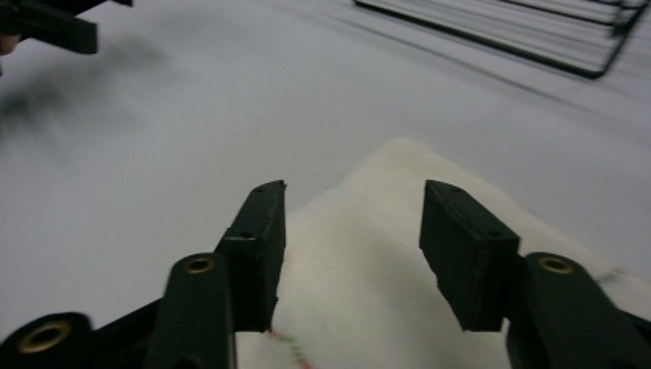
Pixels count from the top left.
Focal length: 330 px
From the viewpoint of this photo, the towel at (x=369, y=269) is 6.0 inches away.
The distance from the camera to point (x=82, y=71) comes out to 12.5 inches.
Depth comparison of point (x=403, y=249) and point (x=106, y=113): the farther is point (x=106, y=113).
From the lens, point (x=389, y=165) is about 7.3 inches away.
